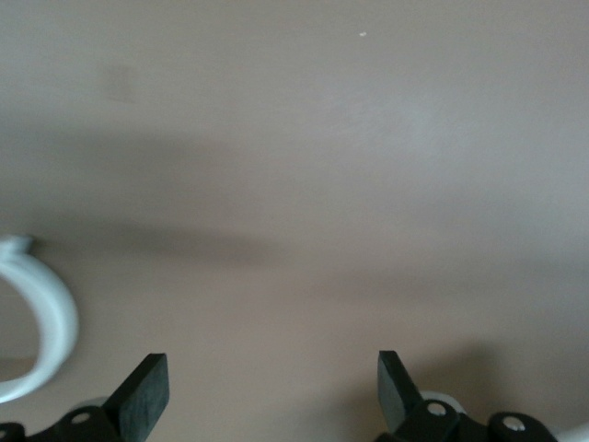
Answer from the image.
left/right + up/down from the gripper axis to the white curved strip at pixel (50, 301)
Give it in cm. Move 22.4 centimetres to the left and 2.5 centimetres down.
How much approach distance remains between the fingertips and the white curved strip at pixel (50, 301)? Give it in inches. Approx. 6.6 inches.
